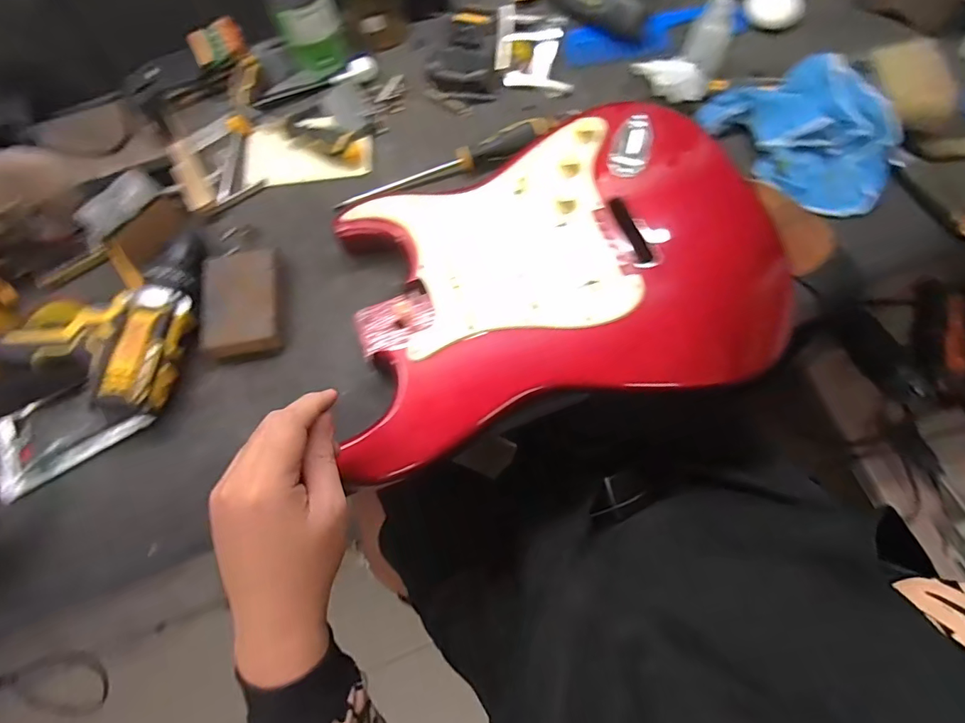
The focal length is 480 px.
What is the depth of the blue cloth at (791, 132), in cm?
50.1
